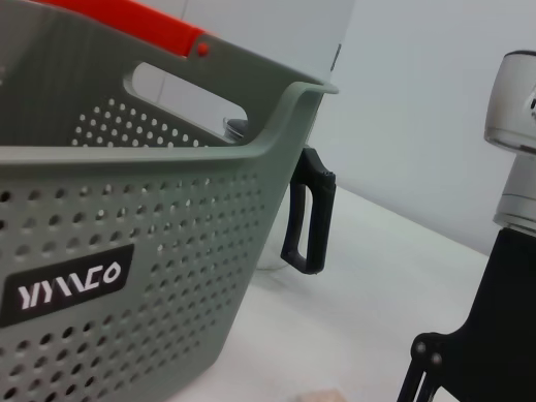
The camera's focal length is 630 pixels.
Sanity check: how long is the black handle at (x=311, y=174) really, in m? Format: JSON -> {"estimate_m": 0.104}
